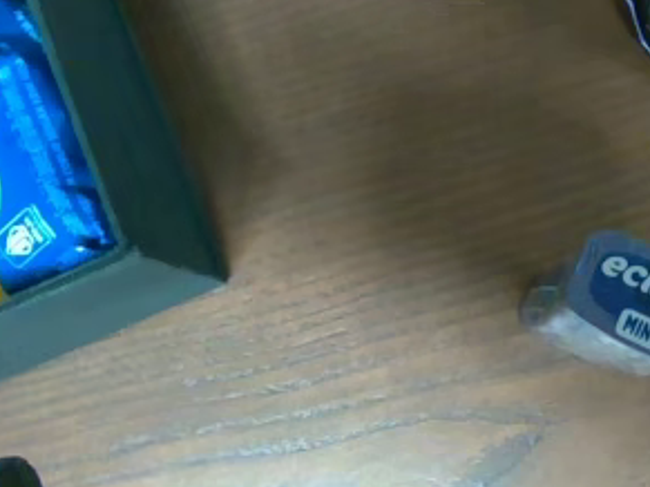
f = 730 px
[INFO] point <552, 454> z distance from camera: 22 centimetres
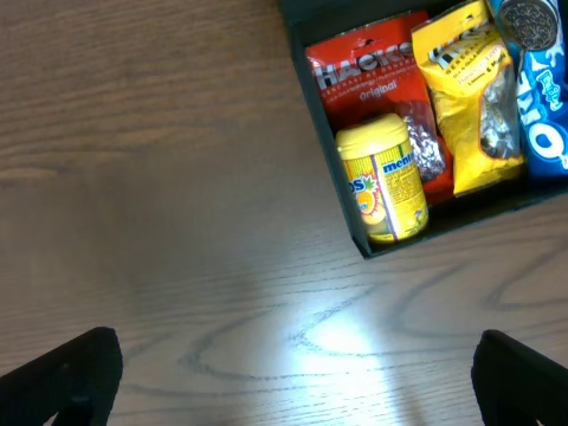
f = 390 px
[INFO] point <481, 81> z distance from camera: 30 centimetres
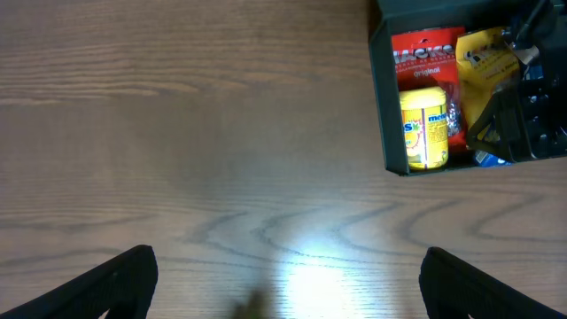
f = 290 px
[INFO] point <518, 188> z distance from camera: 40 centimetres
